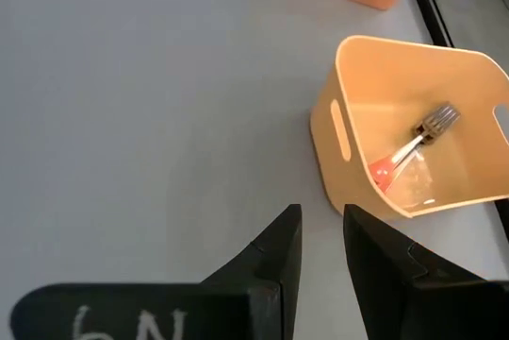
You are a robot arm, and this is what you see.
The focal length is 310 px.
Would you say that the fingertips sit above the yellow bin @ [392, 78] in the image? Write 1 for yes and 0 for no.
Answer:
0
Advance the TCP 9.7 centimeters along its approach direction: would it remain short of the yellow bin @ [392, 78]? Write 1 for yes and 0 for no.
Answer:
1
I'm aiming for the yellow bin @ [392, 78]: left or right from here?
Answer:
Right
